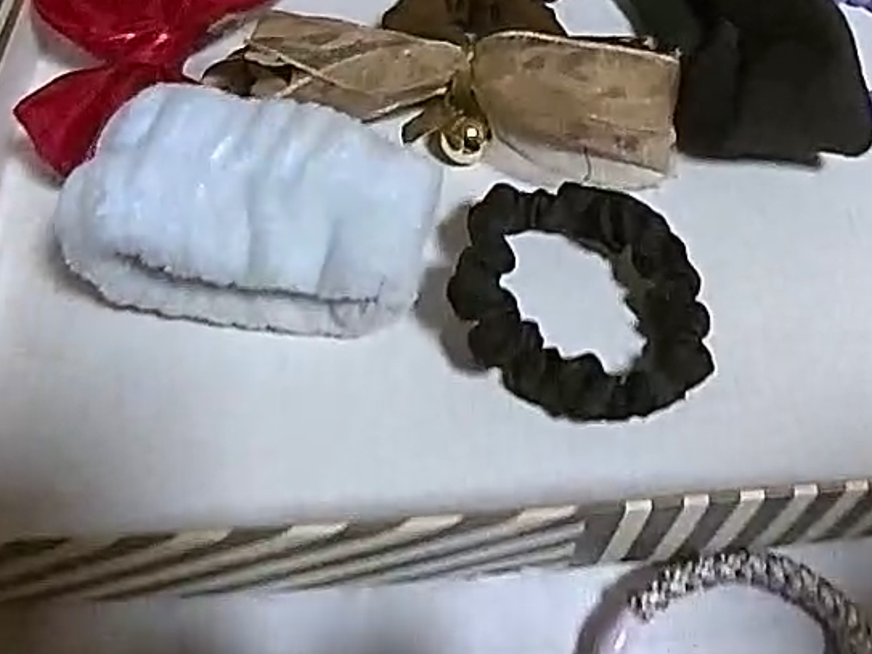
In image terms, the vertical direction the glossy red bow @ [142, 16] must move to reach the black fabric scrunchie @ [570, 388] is down.
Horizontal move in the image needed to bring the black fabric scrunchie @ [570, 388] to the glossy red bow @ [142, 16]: left.
